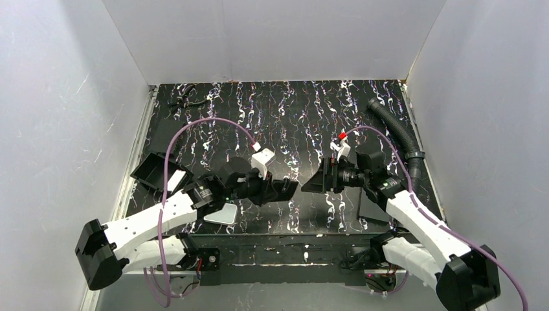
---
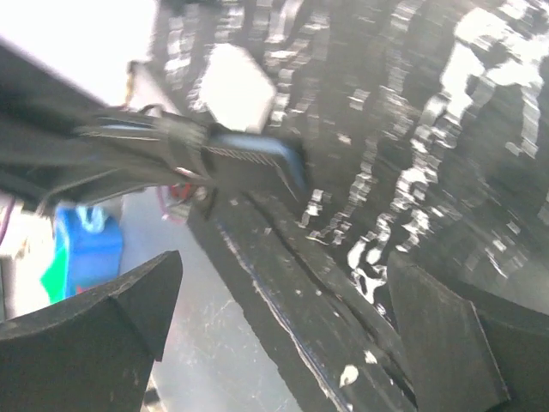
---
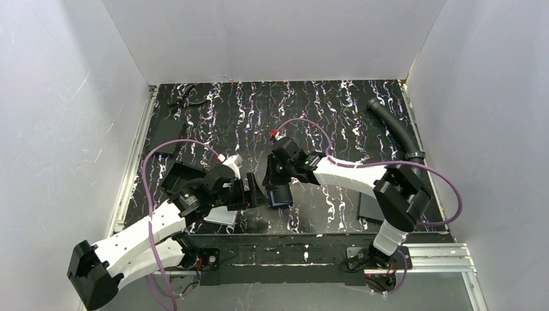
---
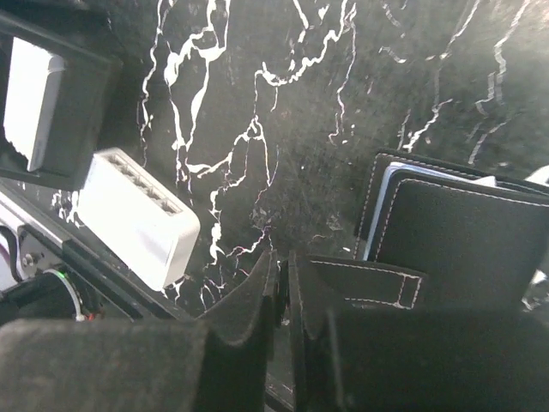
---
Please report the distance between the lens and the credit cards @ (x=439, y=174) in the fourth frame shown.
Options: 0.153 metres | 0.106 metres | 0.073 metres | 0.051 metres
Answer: 0.153 metres
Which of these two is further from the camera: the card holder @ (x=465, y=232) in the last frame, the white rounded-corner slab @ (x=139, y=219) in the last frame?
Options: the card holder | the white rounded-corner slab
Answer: the white rounded-corner slab
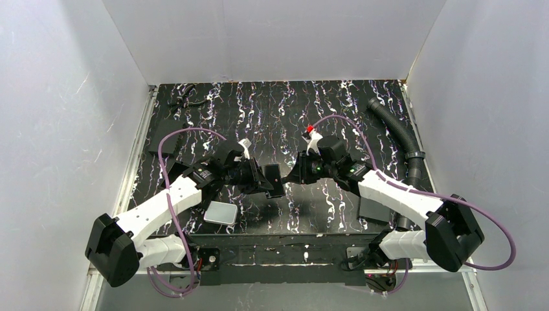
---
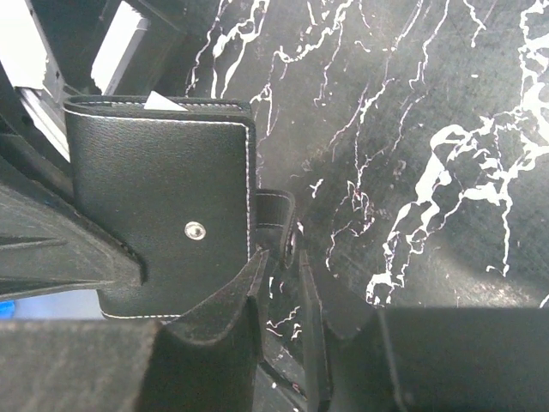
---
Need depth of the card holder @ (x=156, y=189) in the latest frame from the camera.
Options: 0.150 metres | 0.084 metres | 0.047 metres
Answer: 0.150 metres
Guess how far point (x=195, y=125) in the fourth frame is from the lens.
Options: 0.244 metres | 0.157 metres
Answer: 0.244 metres
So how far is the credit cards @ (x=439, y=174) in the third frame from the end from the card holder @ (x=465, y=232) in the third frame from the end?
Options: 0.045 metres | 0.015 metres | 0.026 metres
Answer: 0.026 metres
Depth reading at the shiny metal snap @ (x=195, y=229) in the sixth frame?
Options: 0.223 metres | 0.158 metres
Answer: 0.158 metres
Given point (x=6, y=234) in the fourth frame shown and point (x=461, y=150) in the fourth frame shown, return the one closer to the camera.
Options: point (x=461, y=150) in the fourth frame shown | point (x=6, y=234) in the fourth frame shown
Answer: point (x=461, y=150) in the fourth frame shown
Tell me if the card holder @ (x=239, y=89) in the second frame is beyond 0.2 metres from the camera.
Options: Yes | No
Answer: Yes
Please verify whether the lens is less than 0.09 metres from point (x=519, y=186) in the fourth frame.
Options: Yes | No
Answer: No
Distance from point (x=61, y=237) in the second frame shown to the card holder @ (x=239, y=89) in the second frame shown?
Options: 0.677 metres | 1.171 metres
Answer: 0.677 metres
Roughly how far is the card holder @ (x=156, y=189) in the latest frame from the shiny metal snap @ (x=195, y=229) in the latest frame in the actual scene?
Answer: 0.023 metres
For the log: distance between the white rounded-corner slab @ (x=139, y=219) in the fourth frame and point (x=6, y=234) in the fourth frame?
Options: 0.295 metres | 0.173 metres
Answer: 0.295 metres
